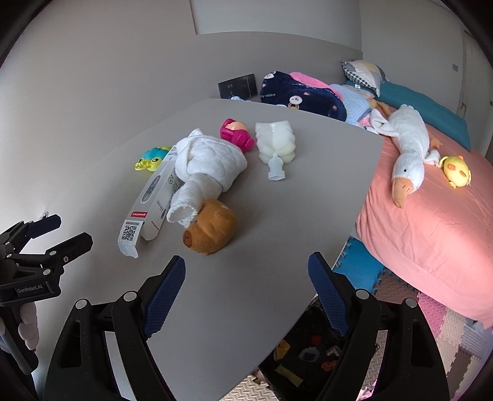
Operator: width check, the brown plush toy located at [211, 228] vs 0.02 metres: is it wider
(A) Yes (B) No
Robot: A
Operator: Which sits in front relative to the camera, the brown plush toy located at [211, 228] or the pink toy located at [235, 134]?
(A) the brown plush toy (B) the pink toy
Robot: A
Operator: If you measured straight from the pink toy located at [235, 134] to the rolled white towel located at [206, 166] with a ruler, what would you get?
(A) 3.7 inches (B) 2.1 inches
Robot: A
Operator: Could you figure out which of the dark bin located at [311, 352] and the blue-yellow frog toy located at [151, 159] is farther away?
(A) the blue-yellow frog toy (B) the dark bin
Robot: B
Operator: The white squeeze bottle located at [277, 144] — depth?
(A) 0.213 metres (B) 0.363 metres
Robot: A
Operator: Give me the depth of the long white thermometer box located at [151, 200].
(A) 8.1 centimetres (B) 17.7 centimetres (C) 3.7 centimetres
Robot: B
